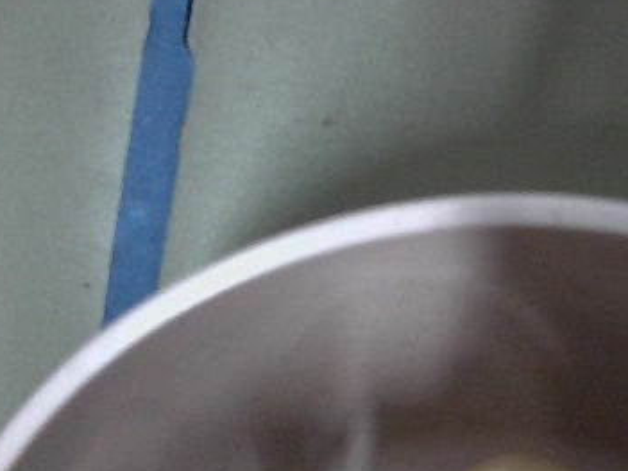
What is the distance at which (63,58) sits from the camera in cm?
16.0

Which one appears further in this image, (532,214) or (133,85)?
(133,85)

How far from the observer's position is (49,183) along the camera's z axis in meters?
0.164

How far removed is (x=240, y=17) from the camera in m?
0.155

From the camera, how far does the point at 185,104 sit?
0.521ft

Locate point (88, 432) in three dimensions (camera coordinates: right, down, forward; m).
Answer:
(-0.030, 0.026, 0.111)

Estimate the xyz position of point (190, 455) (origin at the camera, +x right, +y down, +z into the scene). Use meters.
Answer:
(-0.022, 0.039, 0.147)

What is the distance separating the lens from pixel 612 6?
0.147 metres

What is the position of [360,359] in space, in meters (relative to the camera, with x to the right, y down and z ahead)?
(0.009, 0.023, 0.151)

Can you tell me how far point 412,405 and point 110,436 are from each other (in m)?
0.061

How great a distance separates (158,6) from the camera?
15.6cm

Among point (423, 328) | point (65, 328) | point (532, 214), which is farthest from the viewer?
point (65, 328)

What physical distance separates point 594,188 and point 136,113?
0.287 ft

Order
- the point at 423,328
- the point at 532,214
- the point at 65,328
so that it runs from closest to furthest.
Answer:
the point at 532,214
the point at 423,328
the point at 65,328

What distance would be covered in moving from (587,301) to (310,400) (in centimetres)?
5.4

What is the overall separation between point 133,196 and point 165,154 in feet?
0.034

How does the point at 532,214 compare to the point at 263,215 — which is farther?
the point at 263,215

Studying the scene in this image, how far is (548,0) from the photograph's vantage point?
0.486 ft

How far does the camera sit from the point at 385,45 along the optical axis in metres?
0.153

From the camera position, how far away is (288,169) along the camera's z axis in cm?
15.9

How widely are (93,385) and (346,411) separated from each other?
0.228ft

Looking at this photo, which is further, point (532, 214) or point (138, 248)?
point (138, 248)
